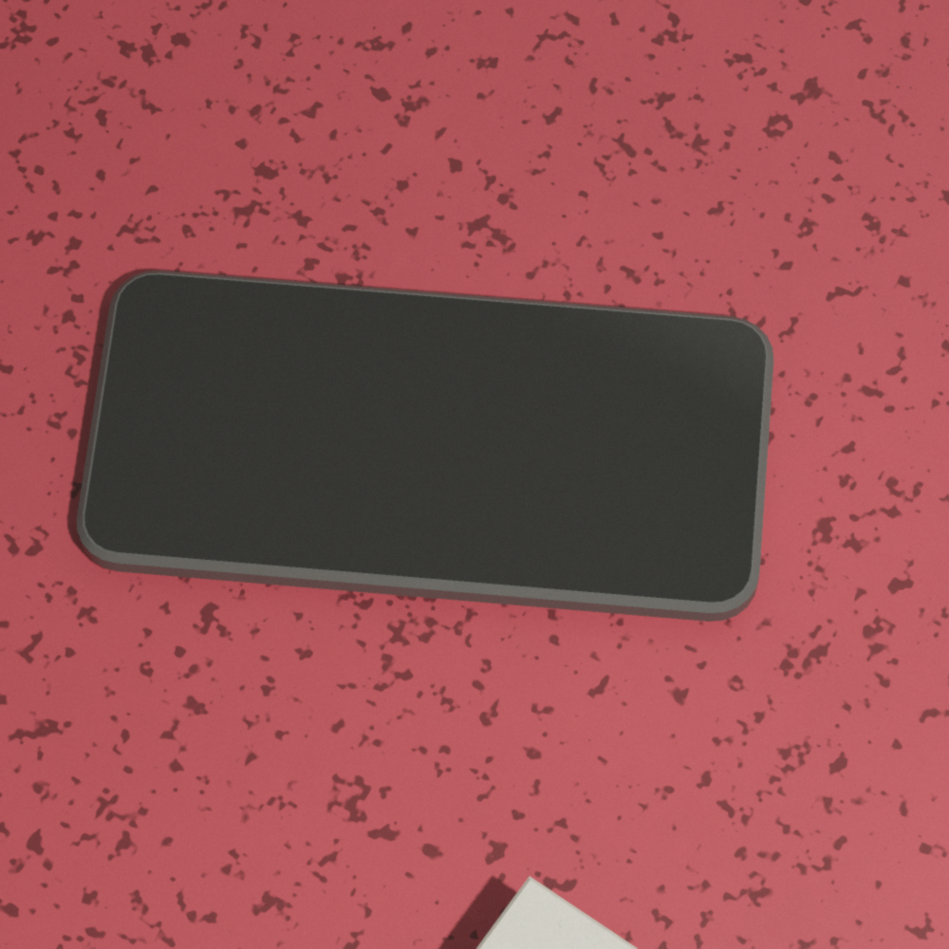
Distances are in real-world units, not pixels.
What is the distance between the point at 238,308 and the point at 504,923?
0.17 metres

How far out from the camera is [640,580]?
79.3 centimetres

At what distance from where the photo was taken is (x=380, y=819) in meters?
0.78

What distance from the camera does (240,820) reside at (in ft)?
2.56

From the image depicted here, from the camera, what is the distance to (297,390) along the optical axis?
813 mm

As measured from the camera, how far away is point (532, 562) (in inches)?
31.29

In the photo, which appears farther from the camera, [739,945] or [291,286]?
[291,286]

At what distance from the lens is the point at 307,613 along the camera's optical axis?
0.80 meters

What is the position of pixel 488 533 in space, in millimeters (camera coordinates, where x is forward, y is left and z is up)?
(798, -3, -13)

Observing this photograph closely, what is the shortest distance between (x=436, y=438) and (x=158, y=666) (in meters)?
0.08

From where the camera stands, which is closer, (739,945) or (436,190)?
(739,945)

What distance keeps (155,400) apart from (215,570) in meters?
0.04

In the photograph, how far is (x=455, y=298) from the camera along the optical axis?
82.2cm

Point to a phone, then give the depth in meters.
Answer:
[430, 445], 0.807 meters

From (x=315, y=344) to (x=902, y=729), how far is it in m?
0.16

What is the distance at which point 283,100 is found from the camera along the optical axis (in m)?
0.85

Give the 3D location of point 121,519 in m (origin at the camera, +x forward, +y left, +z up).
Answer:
(0.800, 0.079, -0.010)
